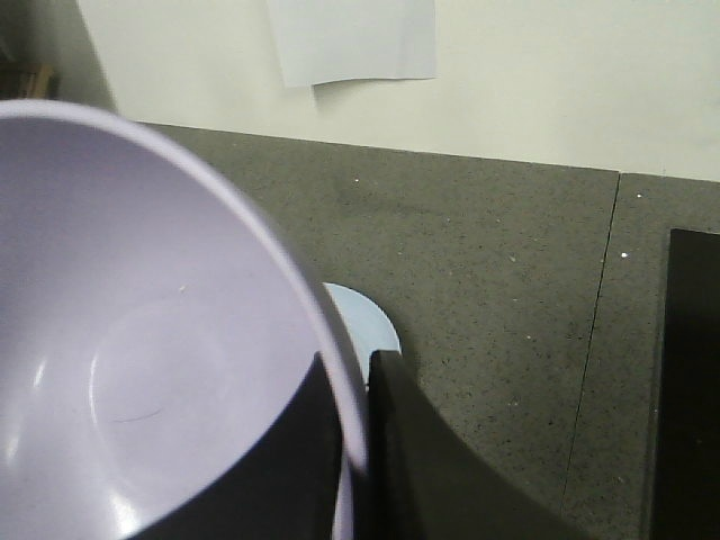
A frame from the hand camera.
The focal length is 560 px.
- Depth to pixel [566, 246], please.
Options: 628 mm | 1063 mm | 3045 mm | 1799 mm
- 628 mm
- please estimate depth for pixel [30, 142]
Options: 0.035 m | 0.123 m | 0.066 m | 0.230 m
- 0.123 m
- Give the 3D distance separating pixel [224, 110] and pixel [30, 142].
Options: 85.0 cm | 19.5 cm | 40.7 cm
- 85.0 cm
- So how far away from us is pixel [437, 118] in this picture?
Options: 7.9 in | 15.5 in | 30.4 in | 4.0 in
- 30.4 in
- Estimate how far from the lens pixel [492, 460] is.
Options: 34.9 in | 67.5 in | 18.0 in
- 18.0 in
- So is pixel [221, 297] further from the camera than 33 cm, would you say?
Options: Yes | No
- No
